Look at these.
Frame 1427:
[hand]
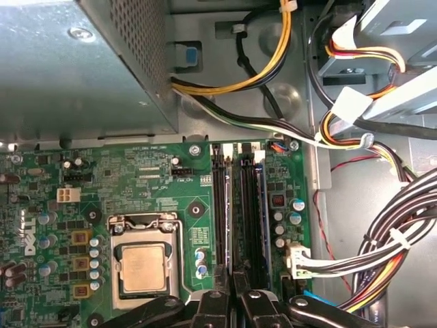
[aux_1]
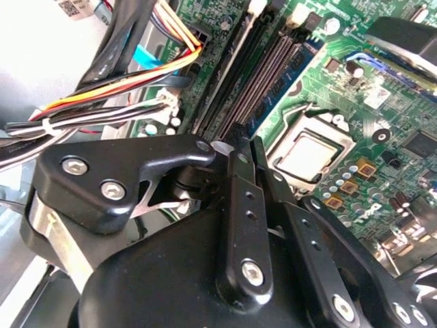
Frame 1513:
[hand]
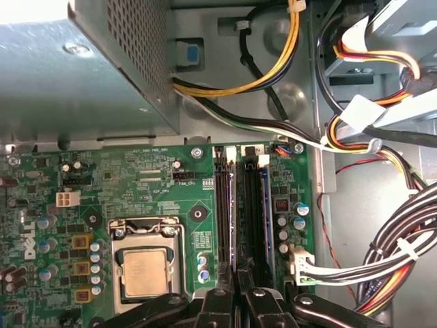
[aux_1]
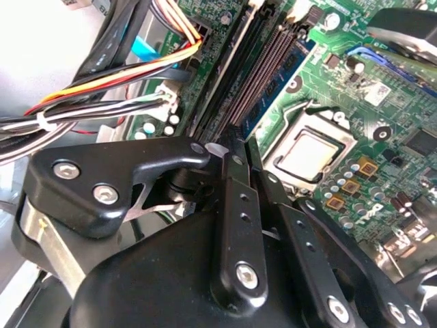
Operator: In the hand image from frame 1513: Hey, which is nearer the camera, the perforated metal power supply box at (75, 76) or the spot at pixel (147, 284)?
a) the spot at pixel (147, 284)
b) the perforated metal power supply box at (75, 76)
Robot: b) the perforated metal power supply box at (75, 76)
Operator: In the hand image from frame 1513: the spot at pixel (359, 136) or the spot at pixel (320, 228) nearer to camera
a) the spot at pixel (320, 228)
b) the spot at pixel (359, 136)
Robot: b) the spot at pixel (359, 136)
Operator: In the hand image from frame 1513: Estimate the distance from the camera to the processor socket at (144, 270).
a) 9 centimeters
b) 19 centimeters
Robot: b) 19 centimeters
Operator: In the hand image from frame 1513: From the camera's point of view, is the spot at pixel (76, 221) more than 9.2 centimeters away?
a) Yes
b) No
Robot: a) Yes
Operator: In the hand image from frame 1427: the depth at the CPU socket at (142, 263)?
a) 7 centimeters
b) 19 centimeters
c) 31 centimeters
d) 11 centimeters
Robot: b) 19 centimeters
